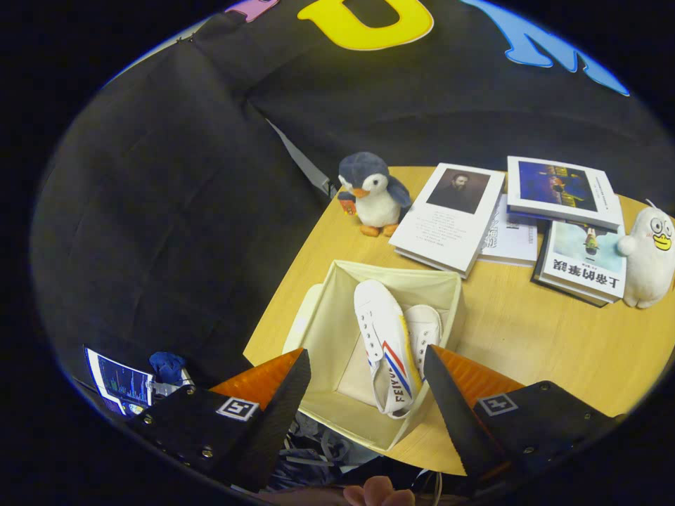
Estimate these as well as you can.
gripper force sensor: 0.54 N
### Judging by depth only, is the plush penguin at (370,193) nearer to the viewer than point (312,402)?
No.

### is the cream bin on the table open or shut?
open at the top

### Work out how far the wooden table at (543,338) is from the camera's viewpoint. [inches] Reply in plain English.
Looking through the camera, the wooden table at (543,338) is about 9.3in away.

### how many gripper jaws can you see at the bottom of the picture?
there are two gripper jaws.

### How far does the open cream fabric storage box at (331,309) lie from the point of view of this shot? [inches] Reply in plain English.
The estimated depth of the open cream fabric storage box at (331,309) from the camera is 14.2in.

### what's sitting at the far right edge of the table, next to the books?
a white plush toy with a yellow beak

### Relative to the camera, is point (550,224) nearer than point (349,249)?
Yes.

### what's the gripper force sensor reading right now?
the gripper force sensor reads 0.54 N.

